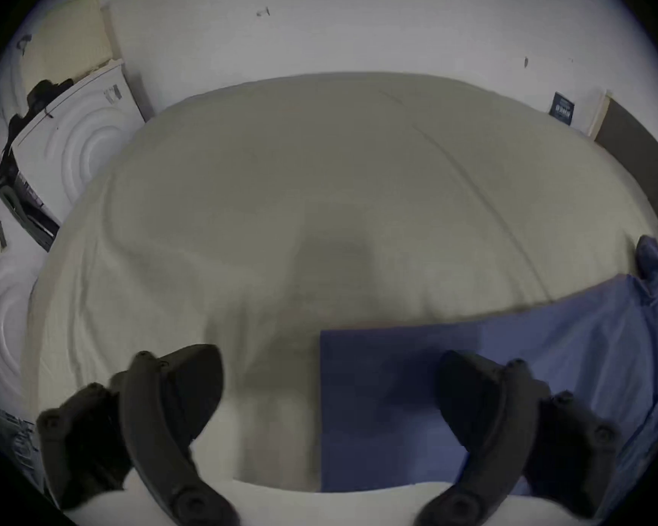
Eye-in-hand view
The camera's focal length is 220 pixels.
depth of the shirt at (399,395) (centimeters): 8.9
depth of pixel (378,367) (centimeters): 9.7
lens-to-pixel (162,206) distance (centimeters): 19.2
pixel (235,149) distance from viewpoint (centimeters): 23.5
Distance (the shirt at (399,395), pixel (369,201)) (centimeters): 13.7
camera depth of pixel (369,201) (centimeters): 16.5
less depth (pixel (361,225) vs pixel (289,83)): pixel (361,225)
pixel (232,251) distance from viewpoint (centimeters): 15.2
